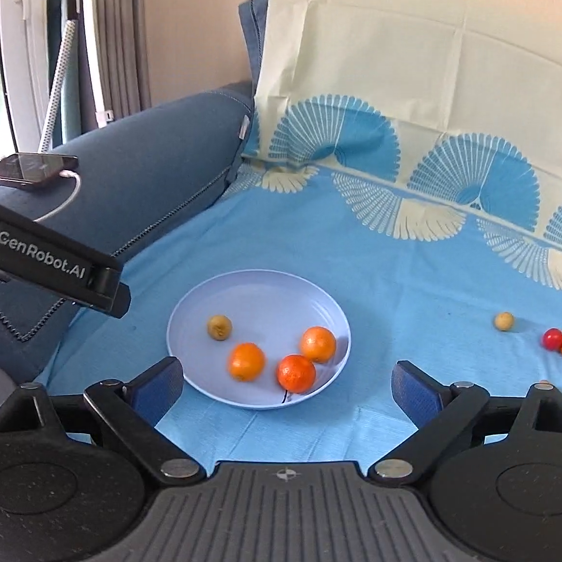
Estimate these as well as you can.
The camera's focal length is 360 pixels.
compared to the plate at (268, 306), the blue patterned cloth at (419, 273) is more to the right in this shot.
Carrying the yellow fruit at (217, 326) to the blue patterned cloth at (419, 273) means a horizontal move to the right in the frame.
